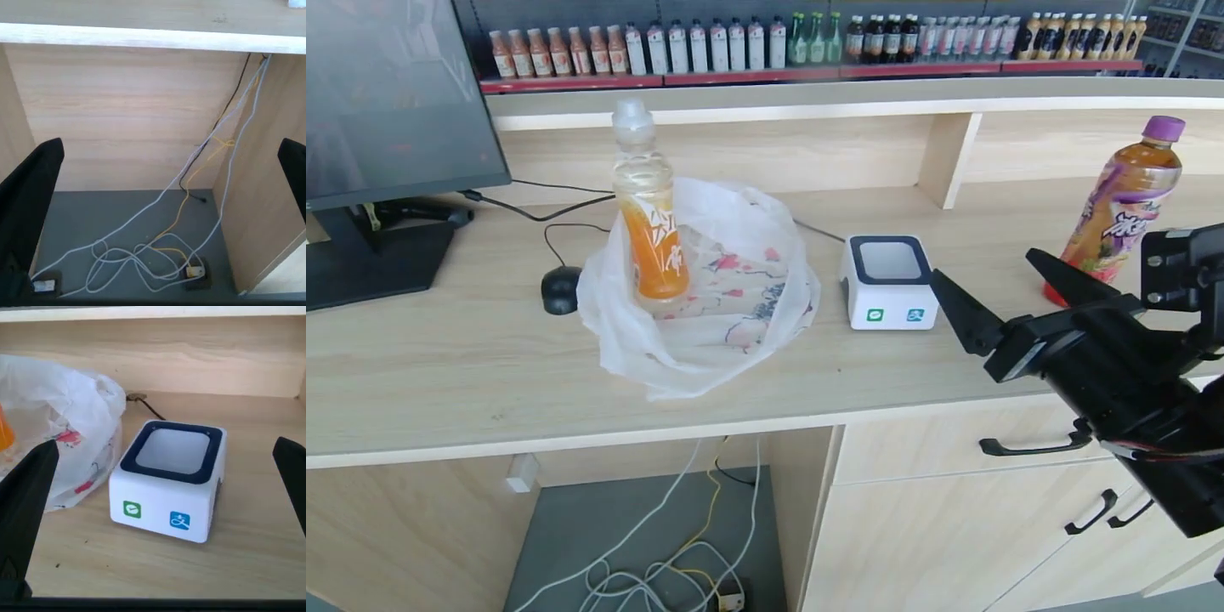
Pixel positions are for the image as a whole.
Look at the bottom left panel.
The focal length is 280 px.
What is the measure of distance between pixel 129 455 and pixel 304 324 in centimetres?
44.1

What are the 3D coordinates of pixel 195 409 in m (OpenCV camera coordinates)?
(0.083, -0.097, 0.551)

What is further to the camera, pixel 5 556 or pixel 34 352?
pixel 34 352

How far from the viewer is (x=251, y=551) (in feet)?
0.87

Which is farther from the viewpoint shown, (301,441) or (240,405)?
(240,405)

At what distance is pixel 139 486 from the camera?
0.26 m

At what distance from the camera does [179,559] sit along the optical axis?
260 mm

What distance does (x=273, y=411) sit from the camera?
20.92 inches

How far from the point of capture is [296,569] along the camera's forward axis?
0.814 feet

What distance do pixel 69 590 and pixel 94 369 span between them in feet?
1.72

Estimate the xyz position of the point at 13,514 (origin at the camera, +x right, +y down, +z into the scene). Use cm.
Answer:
(-4.1, 1.6, 8.1)

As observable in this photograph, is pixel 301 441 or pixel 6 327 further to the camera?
pixel 6 327

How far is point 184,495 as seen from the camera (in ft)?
0.81

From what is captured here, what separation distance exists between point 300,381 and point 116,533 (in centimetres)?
48.8

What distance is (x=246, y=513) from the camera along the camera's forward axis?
308mm

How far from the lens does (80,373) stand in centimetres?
50.0

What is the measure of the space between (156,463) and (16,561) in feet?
0.67
